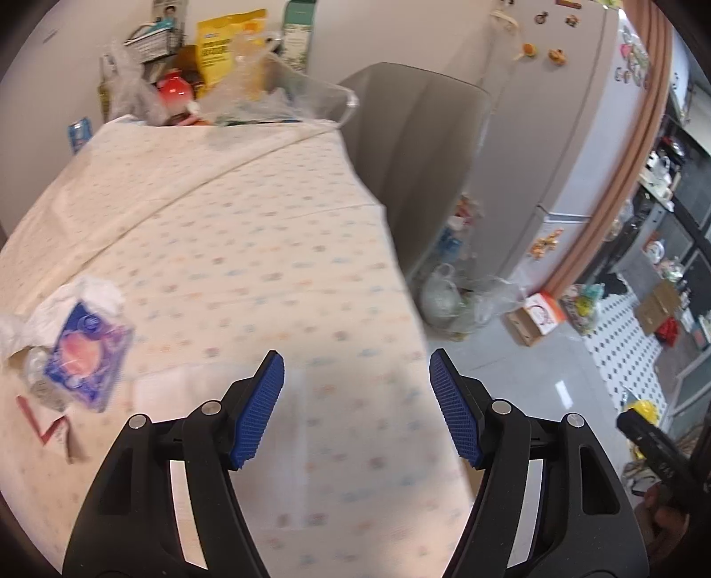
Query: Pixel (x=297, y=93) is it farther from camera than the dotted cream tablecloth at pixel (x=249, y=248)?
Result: Yes
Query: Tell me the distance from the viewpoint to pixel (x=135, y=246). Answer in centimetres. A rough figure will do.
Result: The depth is 21 centimetres.
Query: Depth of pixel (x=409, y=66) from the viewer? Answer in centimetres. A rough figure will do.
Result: Its depth is about 56 centimetres.
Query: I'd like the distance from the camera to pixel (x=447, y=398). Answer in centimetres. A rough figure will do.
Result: It's about 9 centimetres away.
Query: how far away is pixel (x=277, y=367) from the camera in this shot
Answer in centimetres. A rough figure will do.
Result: Somewhere near 11 centimetres.
